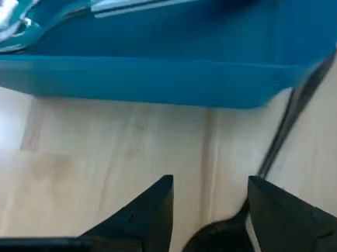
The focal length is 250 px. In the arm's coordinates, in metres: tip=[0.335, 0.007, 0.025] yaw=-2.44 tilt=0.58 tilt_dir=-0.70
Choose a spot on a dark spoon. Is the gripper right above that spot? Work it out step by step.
Dark spoon: at (285, 128)
Where the gripper would land: (213, 188)
Gap right in the image ≈ 0.041 m
Gap up in the image ≈ 0.033 m
Image right, in the arm's axes = (cos(yaw), sin(yaw)) = (cos(-2.44), sin(-2.44)) = (-0.764, -0.645)
Image up, in the arm's axes = (-sin(yaw), cos(yaw)) = (0.645, -0.764)
Move = gap right * image right + gap up * image up = 0.041 * (-0.764, -0.645) + 0.033 * (0.645, -0.764) = (-0.010, -0.052) m
New position = tip + move = (0.335, 0.007) + (-0.010, -0.052) = (0.325, -0.045) m
Distance to move = sqrt((-0.010)^2 + (-0.052)^2) = 0.053 m
Lined up (within 0.02 m)? 0.053 >= 0.02, so no
